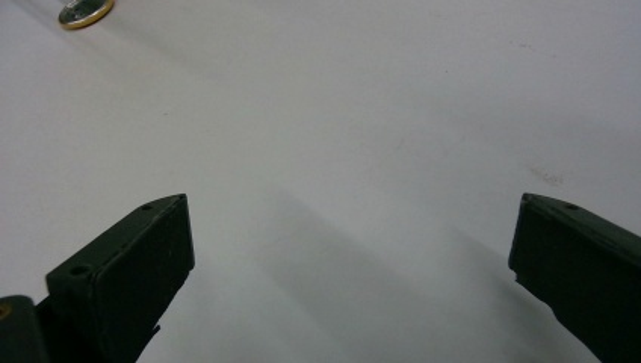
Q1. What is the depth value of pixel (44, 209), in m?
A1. 0.159 m

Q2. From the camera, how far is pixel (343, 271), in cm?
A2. 11.8 cm

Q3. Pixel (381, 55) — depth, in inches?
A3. 6.8 in

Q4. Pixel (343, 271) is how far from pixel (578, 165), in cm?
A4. 9.7 cm

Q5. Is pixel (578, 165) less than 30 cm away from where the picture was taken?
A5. Yes

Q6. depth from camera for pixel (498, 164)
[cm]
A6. 12.9 cm

